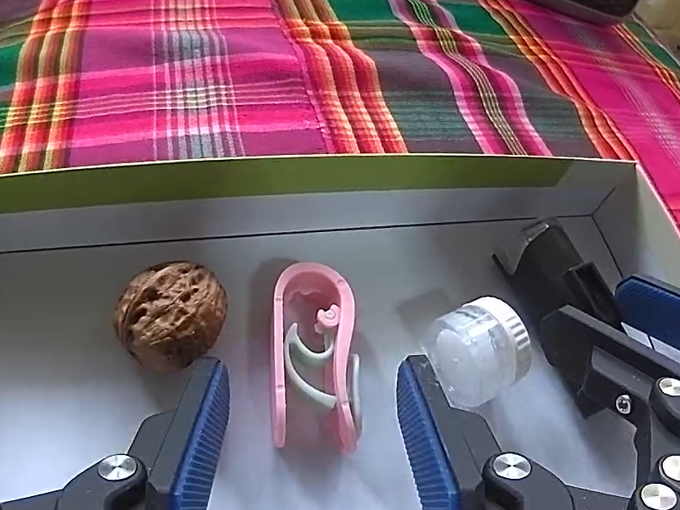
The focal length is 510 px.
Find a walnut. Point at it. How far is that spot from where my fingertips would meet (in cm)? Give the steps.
Where the fingertips would meet: at (310, 373), depth ≈ 13.1 cm
Walnut: at (168, 322), depth ≈ 11.4 cm
Forward = object depth − fingertip depth = 11.4 − 13.1 = -1.7 cm
Right of the fingertips ≈ -3.3 cm
Down from the fingertips ≈ -1.6 cm
Total distance = √(forward² + right² + down²) = √((-1.7)² + (-3.3)² + (-1.6)²) = 4.0 cm
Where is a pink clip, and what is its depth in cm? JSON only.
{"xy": [313, 281], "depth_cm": 13.4}
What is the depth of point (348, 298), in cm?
13.2
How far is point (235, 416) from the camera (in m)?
0.13
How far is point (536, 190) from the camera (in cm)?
16.8
